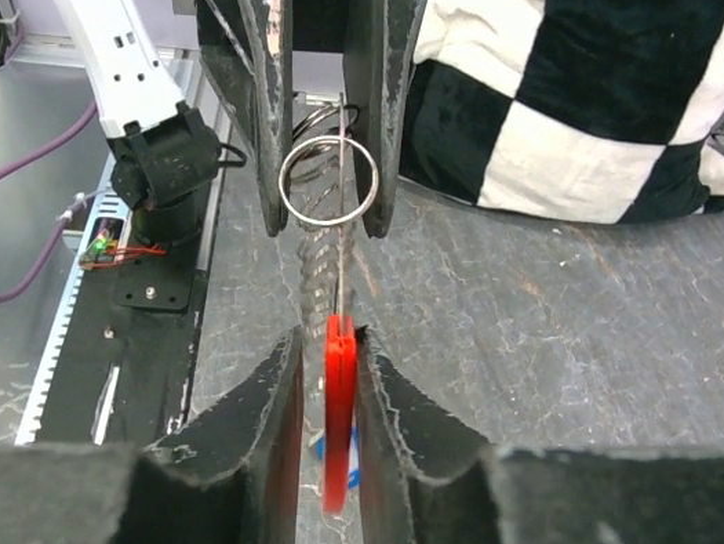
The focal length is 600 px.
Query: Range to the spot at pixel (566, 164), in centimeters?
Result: 61.6 centimeters
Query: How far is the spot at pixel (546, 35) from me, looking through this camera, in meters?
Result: 0.554 meters
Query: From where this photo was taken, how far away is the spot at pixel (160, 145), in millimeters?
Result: 482 millimeters
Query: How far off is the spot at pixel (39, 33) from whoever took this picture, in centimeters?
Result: 74.6 centimeters
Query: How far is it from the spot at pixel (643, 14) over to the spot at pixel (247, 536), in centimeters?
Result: 57.5 centimeters
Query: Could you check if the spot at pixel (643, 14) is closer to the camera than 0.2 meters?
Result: no
